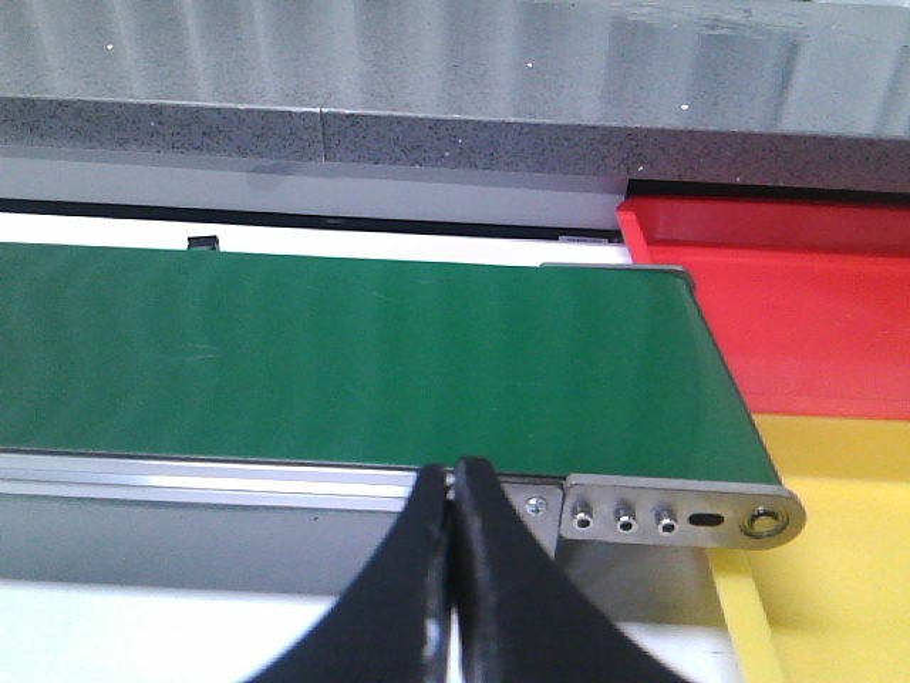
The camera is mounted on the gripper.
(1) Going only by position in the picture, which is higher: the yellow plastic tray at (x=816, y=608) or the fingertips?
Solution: The fingertips are higher in the picture.
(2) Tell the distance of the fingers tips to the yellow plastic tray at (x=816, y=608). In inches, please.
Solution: It's 8.9 in.
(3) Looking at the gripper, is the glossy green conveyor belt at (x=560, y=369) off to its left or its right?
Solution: Right, I think.
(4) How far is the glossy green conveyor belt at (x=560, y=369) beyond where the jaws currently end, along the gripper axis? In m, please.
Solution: About 0.169 m.
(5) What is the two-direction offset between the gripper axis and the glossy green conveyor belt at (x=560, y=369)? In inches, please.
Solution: Shift 1.6 in right and 1.9 in down.
